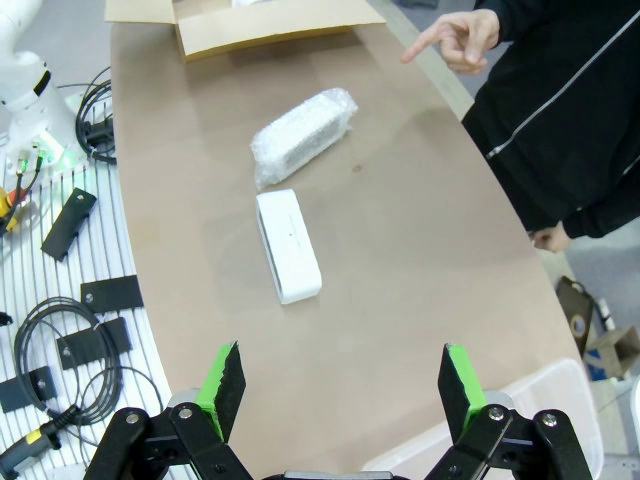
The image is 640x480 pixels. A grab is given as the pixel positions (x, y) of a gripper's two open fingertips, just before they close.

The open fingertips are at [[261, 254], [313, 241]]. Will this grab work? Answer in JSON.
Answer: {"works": true}

